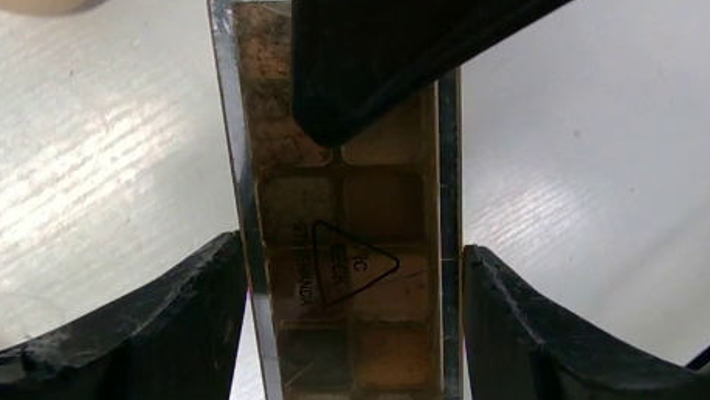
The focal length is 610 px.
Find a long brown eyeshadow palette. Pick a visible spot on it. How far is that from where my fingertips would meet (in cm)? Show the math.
Where the fingertips would meet: pixel (353, 256), depth ≈ 14.9 cm
Long brown eyeshadow palette: pixel (352, 228), depth ≈ 14.4 cm
Forward = object depth - fingertip depth = 14.4 - 14.9 = -0.5 cm
Right of the fingertips ≈ 0.0 cm
Down from the fingertips ≈ -0.7 cm
Total distance = √(forward² + right² + down²) = √((-0.5)² + 0.0² + (-0.7)²) = 0.9 cm
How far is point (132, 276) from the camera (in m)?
0.235
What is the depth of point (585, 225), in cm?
28.5
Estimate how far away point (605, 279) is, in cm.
29.1
